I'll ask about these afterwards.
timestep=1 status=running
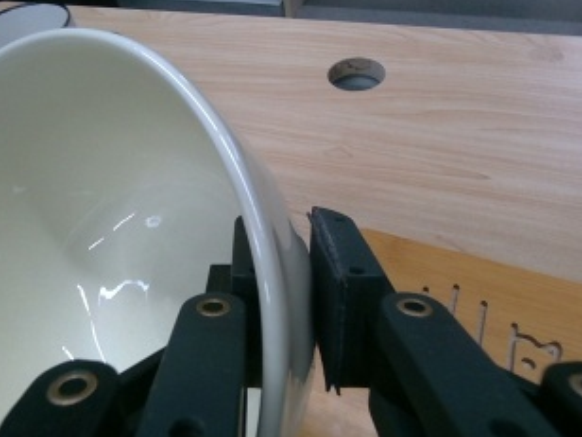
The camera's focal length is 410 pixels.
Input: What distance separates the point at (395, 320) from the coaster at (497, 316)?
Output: Around 7in
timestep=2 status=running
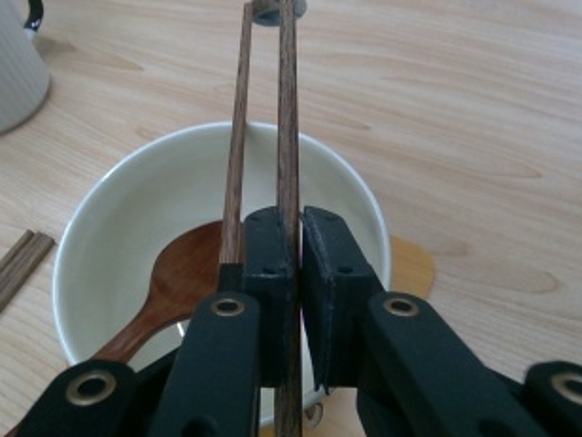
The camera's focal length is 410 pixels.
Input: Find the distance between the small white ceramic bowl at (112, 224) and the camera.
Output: Around 7in
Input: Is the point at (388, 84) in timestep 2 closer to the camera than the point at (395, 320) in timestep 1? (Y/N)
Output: N
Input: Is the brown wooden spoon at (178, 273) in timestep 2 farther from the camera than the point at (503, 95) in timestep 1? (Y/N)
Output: N
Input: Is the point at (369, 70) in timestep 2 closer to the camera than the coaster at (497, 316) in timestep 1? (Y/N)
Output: N
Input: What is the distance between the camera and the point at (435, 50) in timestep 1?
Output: Around 15in
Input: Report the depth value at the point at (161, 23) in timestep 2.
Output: Around 13in
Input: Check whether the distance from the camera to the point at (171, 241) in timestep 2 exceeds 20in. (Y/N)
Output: N
